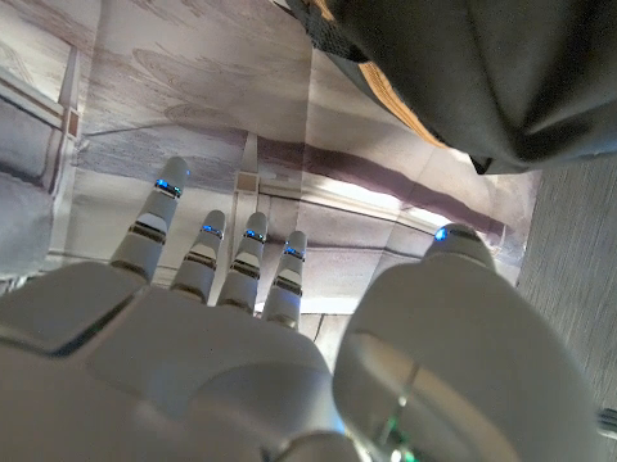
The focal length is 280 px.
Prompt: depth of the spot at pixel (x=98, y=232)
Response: 27.5 cm

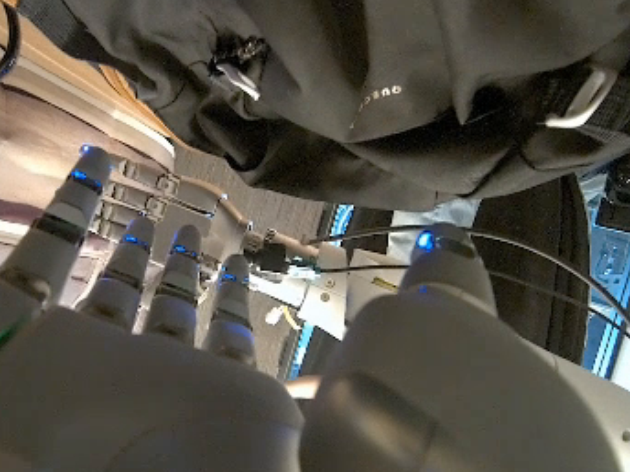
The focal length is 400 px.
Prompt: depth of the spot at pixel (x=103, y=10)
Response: 19.9 cm

